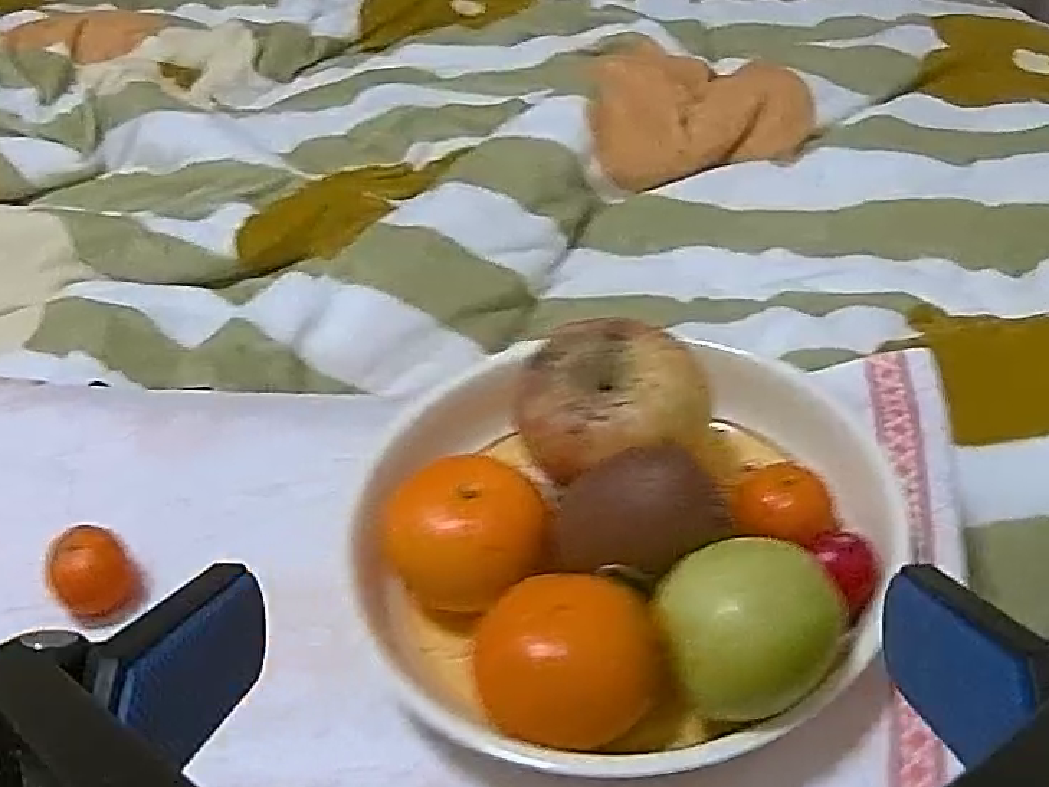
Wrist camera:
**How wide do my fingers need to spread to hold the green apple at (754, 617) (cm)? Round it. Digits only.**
5

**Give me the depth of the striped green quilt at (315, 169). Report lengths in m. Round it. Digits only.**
1.00

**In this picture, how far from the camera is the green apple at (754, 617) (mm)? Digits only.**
295

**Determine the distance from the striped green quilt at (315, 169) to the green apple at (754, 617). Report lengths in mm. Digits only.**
794

